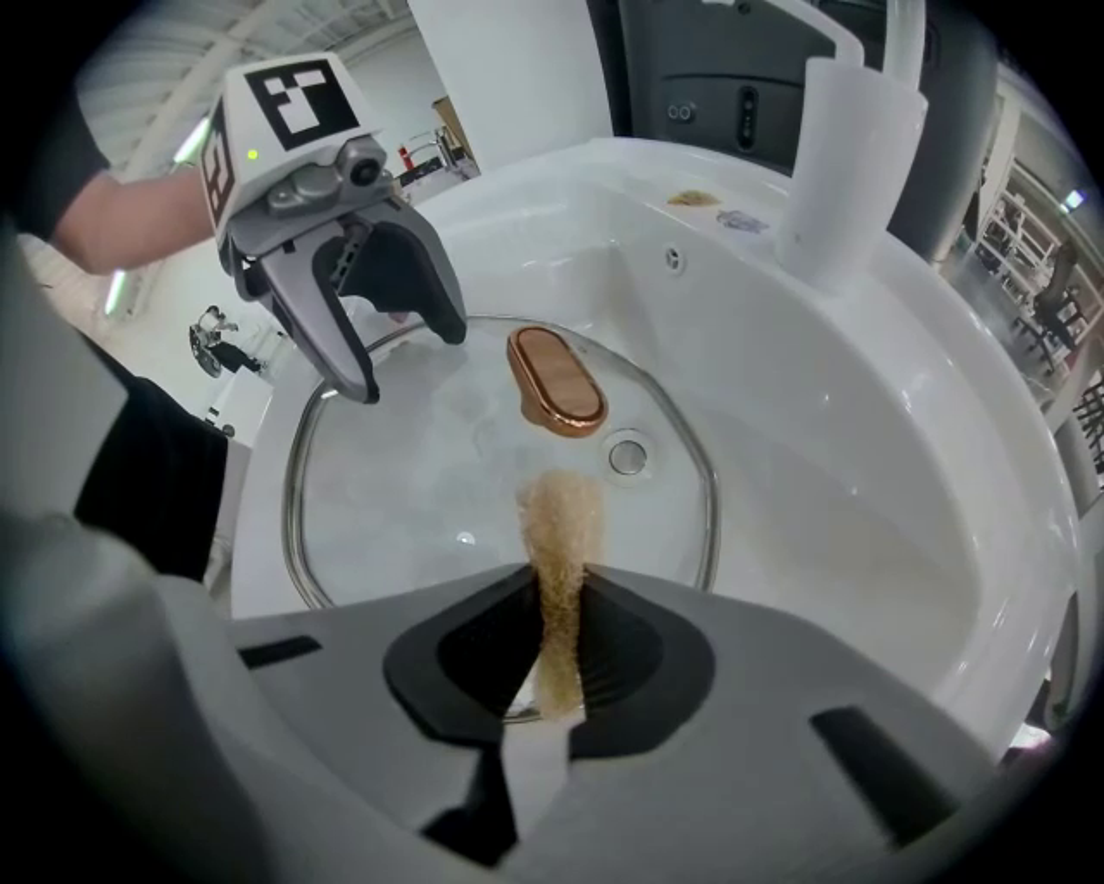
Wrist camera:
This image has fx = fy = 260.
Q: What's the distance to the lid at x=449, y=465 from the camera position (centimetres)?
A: The range from the camera to the lid at x=449, y=465 is 28.2cm.
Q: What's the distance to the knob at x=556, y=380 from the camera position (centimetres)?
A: The range from the camera to the knob at x=556, y=380 is 12.5cm.
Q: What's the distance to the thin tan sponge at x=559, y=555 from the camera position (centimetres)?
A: The range from the camera to the thin tan sponge at x=559, y=555 is 9.1cm.
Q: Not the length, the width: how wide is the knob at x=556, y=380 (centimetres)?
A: Measured across, the knob at x=556, y=380 comes to 3.9cm.
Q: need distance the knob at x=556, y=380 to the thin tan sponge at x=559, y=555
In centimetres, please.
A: The actual distance between the knob at x=556, y=380 and the thin tan sponge at x=559, y=555 is close to 7.8cm.
